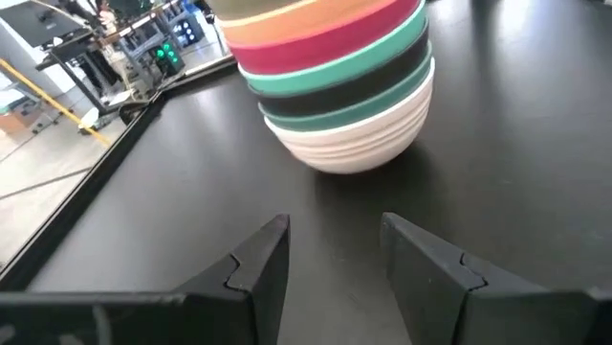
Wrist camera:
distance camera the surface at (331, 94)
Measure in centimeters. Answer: Maybe 20 centimeters.
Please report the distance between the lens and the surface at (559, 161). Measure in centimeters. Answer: It's about 22 centimeters away.
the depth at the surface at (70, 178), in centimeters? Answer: It's roughly 290 centimeters from the lens.
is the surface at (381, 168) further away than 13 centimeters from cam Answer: Yes.
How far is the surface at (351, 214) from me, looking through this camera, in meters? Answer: Around 0.25 meters.
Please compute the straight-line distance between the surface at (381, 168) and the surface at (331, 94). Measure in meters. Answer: I get 0.11 meters.
